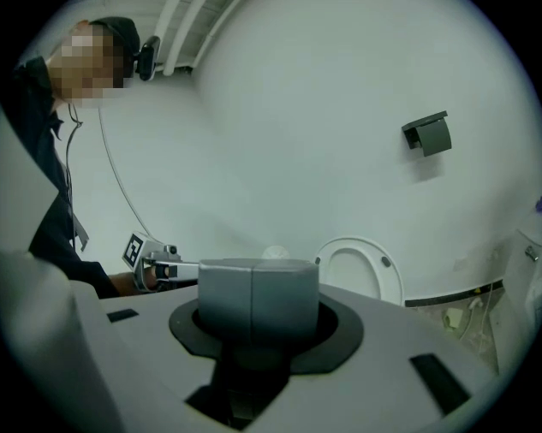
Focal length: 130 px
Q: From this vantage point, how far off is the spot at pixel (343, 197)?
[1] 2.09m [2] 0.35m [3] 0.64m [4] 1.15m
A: 3
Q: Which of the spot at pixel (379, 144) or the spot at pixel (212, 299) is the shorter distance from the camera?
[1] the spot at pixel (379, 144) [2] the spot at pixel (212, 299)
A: 2
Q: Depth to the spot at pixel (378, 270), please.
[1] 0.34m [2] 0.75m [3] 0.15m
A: 1
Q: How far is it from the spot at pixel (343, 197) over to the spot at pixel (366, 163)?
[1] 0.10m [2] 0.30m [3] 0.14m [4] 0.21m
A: 4
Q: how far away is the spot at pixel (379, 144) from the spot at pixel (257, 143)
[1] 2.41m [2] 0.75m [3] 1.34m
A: 2
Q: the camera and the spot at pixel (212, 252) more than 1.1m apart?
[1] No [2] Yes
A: 1
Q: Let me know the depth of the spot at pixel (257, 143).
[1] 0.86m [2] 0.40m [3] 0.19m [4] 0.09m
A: 1
